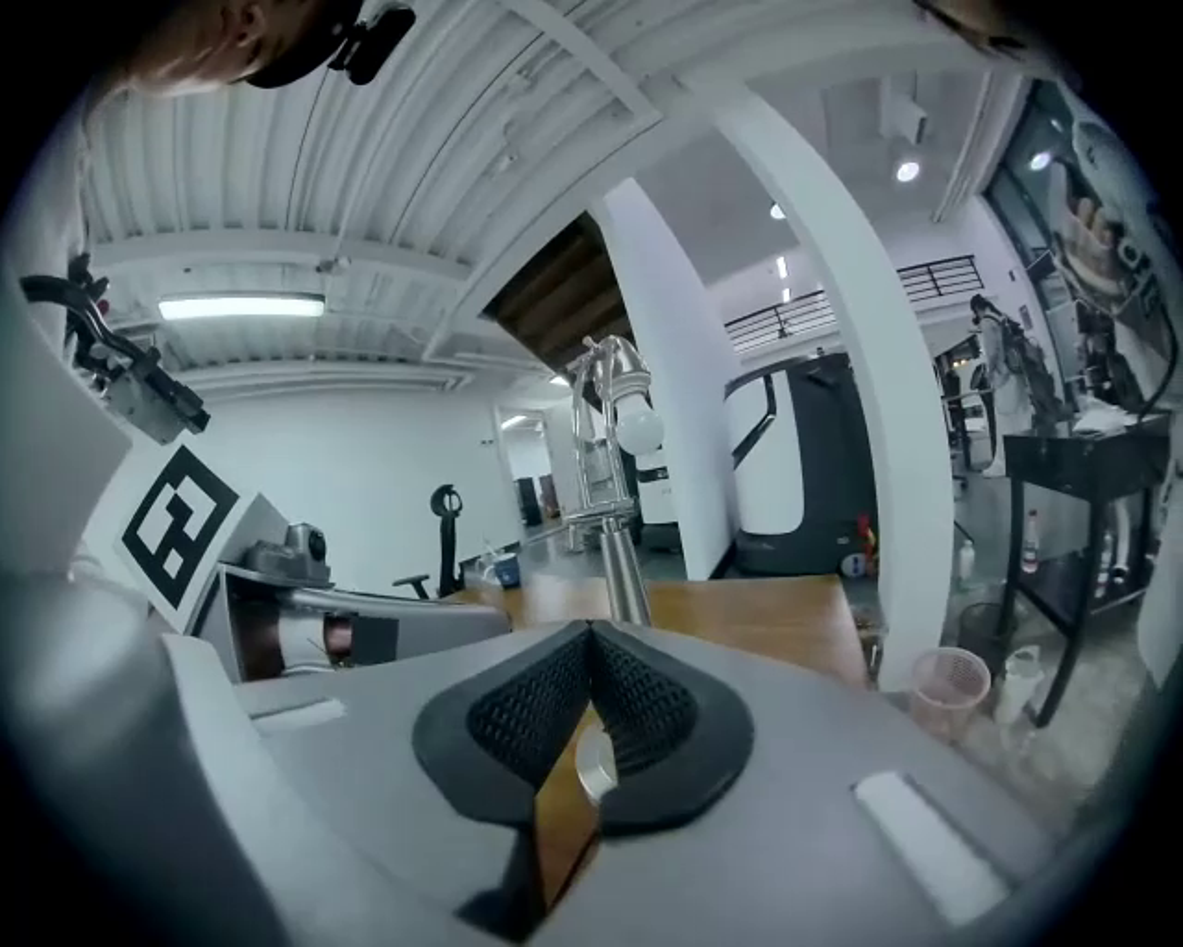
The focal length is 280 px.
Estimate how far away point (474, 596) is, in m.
0.817
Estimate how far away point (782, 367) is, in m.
1.134
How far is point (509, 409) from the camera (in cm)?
447.7
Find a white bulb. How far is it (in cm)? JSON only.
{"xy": [638, 426], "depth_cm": 26.7}
